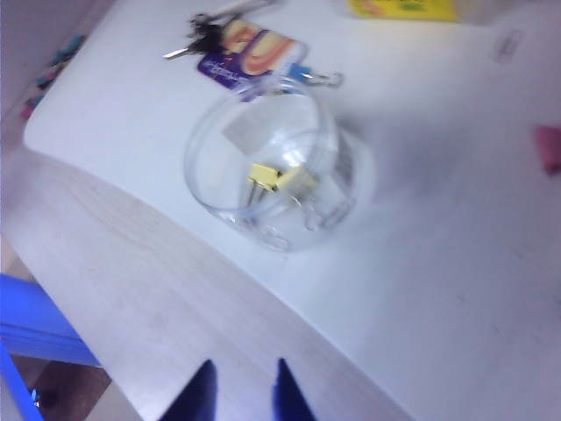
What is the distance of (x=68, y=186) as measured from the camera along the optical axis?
1.773 ft

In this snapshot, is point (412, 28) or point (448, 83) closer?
point (448, 83)

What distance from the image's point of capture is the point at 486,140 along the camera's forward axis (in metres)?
0.245

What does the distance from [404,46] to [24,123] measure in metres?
0.652

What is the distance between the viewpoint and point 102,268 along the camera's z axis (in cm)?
44.2

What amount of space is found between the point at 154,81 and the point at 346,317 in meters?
0.344

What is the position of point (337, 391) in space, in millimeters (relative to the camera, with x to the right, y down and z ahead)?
(36, 128, 282)

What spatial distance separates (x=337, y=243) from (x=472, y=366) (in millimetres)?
102

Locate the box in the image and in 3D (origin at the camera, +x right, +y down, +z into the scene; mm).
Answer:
(346,174), at (43, -24, 281)

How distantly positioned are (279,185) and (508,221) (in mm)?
148

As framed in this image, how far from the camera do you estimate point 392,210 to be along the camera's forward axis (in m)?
0.254

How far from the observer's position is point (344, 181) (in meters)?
0.280

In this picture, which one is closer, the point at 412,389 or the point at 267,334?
the point at 412,389

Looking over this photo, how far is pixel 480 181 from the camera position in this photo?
9.30 inches

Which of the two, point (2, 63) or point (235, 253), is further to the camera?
point (2, 63)

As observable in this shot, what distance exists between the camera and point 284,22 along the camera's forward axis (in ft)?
1.262

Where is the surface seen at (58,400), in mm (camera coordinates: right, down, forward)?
(-795, 669, 1397)

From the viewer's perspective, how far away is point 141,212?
1.488 ft
